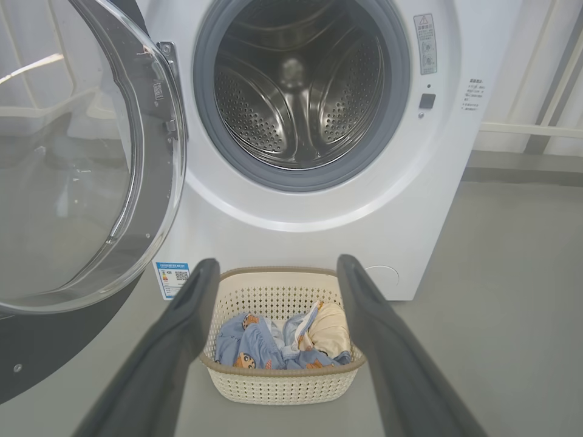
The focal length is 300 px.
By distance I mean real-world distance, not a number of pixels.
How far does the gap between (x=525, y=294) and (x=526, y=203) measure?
614 mm

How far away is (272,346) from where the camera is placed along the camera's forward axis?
550 millimetres

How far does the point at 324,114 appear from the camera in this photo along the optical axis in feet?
1.718

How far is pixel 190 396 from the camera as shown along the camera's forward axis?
1.706 ft

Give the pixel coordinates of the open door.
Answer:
(20, 182)

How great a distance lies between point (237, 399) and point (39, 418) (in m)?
0.331

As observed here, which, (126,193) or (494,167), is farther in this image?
(494,167)

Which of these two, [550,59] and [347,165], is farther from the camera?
[550,59]

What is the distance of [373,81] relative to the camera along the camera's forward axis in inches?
18.77

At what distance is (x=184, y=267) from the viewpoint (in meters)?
0.625

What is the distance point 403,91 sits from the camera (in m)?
0.472

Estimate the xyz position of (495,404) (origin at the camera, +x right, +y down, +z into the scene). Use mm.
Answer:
(366, 334, 541)

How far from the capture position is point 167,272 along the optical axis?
634 millimetres

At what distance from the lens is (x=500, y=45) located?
0.425m

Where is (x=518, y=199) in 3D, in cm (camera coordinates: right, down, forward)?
(93.8, -7.6, 124.6)

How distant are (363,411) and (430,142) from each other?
476 mm

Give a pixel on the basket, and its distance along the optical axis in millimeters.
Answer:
(280,382), 451 millimeters

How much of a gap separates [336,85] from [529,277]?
2.557 ft

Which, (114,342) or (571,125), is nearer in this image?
(114,342)
